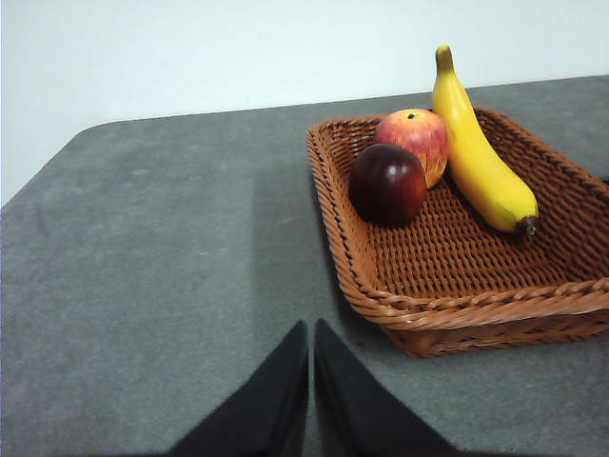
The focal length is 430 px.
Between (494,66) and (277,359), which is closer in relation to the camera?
(277,359)

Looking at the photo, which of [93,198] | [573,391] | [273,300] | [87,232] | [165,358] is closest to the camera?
[573,391]

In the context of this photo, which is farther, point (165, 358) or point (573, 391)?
point (165, 358)

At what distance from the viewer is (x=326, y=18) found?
0.629m

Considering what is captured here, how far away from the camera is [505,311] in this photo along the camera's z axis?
20.6 centimetres

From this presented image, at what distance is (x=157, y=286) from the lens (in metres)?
0.330

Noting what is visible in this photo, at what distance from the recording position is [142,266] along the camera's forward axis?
0.353 meters

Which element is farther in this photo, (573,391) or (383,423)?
(573,391)

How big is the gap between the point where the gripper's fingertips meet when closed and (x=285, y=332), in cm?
16.5

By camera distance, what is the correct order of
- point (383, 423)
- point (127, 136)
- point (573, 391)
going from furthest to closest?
point (127, 136) → point (573, 391) → point (383, 423)

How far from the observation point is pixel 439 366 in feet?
0.833

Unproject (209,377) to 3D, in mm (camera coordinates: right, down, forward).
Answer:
(-60, 88, 256)

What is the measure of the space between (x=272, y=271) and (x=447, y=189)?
0.615 feet

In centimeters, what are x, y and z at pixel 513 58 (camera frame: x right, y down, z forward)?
(32.2, -27.2, 69.3)

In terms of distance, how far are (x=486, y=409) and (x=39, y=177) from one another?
1.737 feet

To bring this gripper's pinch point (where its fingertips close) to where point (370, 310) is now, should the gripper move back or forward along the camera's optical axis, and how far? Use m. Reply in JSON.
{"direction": "forward", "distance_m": 0.088}

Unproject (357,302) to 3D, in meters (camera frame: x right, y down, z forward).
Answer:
(0.023, 0.037, 0.216)

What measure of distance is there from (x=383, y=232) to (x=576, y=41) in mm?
578

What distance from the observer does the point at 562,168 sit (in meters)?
0.326

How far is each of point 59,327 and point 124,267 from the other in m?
0.068

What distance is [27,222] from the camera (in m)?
0.425

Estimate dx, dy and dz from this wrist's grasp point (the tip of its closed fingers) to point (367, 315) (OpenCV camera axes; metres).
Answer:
(0.027, 0.013, 0.090)

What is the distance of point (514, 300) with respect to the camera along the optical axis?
209mm

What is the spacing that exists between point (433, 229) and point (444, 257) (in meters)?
0.037

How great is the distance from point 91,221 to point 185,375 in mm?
230

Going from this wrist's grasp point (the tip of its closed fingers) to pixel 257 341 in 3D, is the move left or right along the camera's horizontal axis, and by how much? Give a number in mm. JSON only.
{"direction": "left", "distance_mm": 36}

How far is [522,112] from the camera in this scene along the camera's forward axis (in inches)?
23.68
